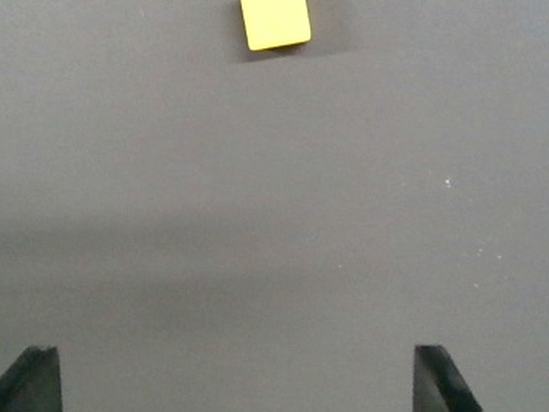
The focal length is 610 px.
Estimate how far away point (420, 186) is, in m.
0.54
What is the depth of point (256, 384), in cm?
58.9
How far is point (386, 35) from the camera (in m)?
0.51
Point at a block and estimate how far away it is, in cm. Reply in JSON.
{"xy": [276, 11], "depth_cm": 46.7}
